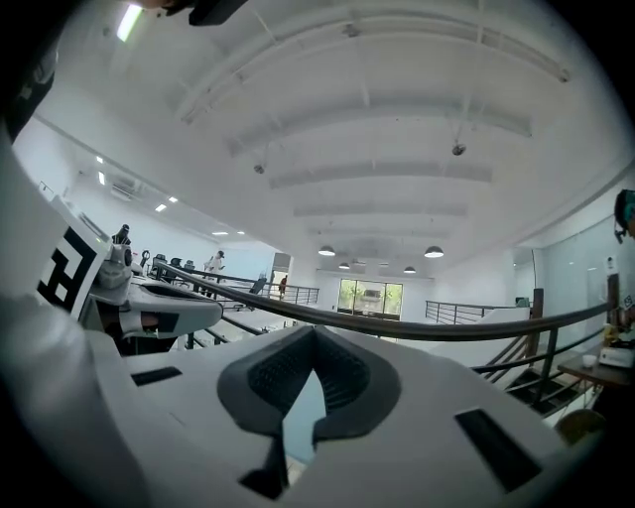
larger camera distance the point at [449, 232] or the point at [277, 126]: the point at [449, 232]
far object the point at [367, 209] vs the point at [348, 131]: the point at [367, 209]
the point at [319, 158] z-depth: 2.97m
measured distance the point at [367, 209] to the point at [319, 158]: 2.12m
